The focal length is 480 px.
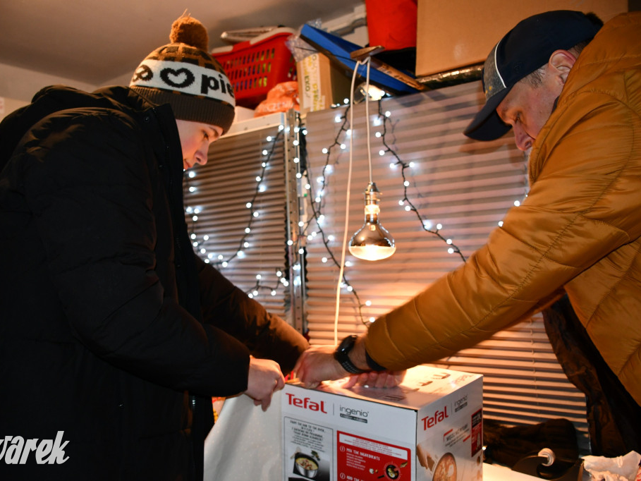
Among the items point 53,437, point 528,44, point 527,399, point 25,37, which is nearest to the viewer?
point 53,437

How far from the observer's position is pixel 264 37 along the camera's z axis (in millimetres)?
2662

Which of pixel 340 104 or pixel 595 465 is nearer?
pixel 595 465

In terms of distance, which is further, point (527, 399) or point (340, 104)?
point (340, 104)

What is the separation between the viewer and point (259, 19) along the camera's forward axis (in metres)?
2.79

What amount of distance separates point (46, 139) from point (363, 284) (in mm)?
1591

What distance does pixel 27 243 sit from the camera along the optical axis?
1.00 meters

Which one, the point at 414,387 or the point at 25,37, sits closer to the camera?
the point at 414,387

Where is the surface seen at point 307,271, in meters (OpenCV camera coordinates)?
(-0.07, 0.16, 2.48)

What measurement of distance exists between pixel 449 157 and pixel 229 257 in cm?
140

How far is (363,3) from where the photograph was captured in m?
2.61

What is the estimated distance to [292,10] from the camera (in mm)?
2679

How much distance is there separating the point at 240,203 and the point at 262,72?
0.74m

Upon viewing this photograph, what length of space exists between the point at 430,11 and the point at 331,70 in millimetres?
659

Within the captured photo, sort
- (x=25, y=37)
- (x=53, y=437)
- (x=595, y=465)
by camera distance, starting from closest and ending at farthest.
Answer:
1. (x=53, y=437)
2. (x=595, y=465)
3. (x=25, y=37)

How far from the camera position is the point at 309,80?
8.06 ft

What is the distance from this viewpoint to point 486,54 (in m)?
1.79

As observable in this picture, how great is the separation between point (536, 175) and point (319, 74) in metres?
1.60

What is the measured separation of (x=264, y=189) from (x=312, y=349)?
1449mm

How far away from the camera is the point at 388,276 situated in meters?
2.24

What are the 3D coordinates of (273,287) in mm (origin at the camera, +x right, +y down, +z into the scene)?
(-253, 255, 2623)

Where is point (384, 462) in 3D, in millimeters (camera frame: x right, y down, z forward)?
(133, 462, 1006)

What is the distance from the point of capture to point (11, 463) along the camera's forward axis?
0.93 metres
